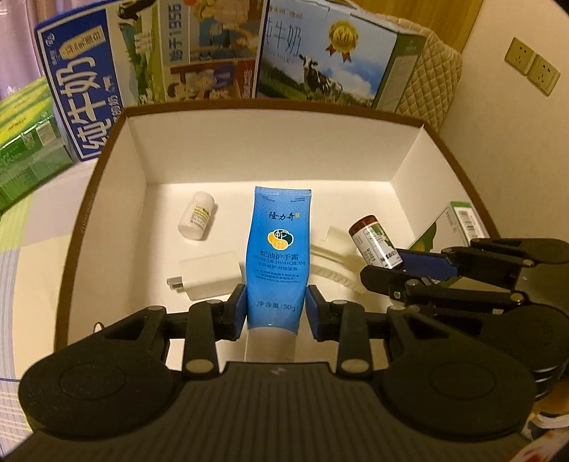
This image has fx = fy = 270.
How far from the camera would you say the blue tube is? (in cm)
16.2

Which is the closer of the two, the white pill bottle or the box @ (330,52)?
white pill bottle

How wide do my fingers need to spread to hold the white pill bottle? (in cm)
2.7

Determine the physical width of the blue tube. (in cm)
4.0

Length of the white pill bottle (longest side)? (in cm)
5.2

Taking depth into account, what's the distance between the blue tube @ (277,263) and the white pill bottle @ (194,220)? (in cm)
12.9

